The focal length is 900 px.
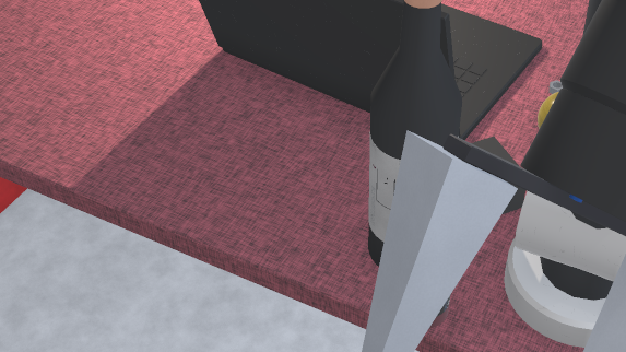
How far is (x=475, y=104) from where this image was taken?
1008 mm

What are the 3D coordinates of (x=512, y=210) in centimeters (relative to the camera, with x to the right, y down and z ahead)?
(20.2, 3.5, 90.4)

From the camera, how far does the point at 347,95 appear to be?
3.337 ft

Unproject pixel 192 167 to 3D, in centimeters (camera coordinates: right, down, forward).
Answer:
(-12.7, -0.9, 96.6)

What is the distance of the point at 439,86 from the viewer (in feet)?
2.33

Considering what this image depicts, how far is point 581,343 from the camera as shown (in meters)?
0.78

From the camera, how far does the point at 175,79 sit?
1.07m

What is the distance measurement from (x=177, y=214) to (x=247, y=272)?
0.322ft

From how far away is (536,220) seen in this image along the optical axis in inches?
28.79

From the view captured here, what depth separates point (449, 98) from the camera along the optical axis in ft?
2.37

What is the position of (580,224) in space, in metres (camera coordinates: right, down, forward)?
(0.215, 0.039, 0.715)

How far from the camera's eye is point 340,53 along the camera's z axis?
95.1cm

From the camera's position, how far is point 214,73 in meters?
1.08

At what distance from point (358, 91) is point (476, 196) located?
2.296 ft
